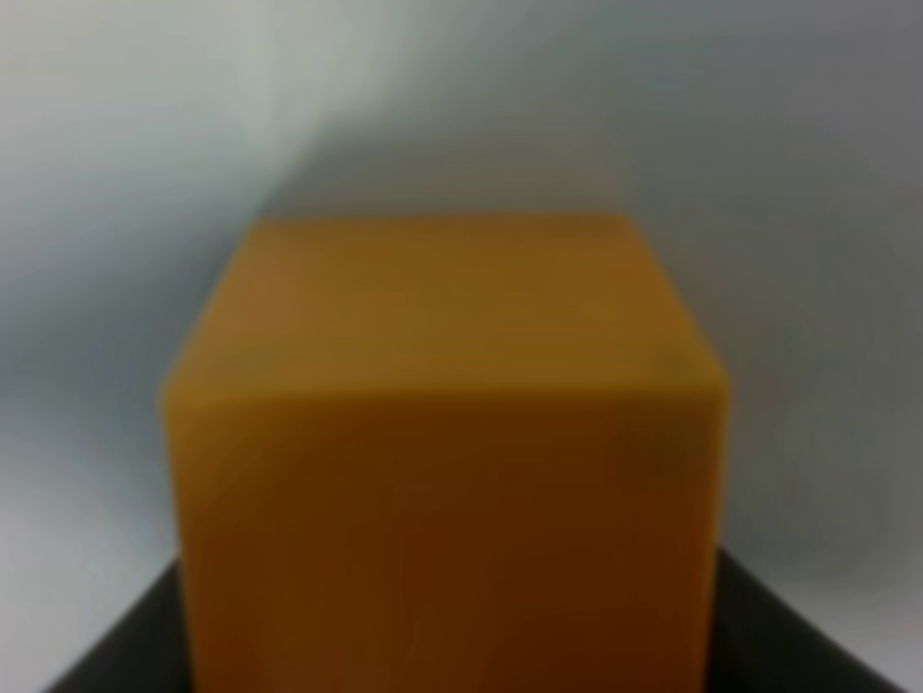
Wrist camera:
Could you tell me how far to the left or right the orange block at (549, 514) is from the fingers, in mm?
9 millimetres right
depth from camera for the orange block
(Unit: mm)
82 millimetres
